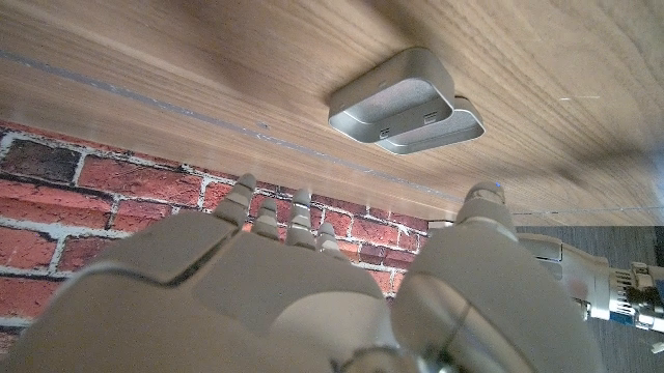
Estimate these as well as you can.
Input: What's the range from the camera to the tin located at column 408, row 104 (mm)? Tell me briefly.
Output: Looking through the camera, the tin located at column 408, row 104 is about 201 millimeters away.
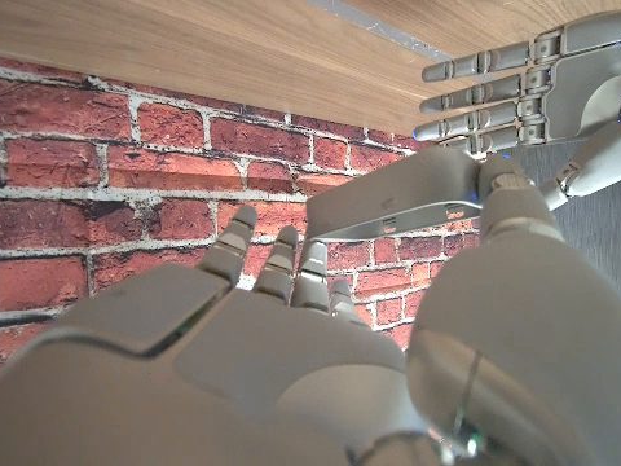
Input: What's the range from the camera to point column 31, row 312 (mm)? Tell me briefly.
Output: Looking through the camera, point column 31, row 312 is about 413 millimeters away.
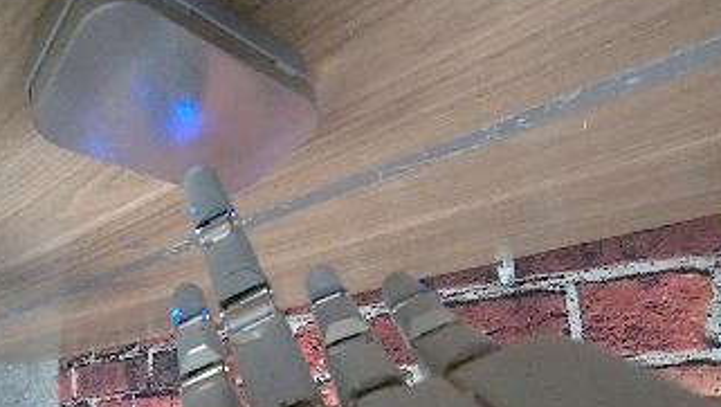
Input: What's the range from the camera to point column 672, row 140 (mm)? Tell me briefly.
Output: Looking through the camera, point column 672, row 140 is about 335 millimeters away.
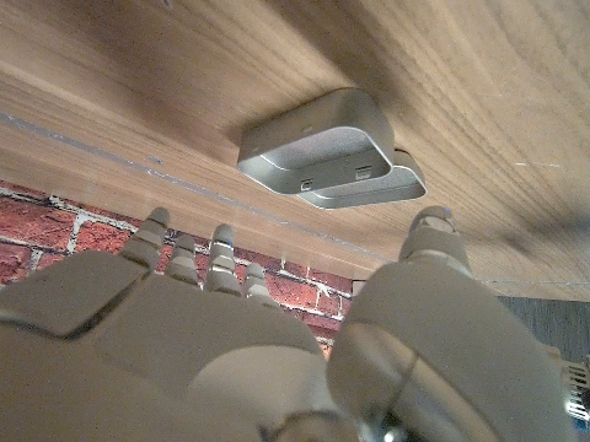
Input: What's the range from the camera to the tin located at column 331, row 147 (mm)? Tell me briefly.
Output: Looking through the camera, the tin located at column 331, row 147 is about 195 millimeters away.
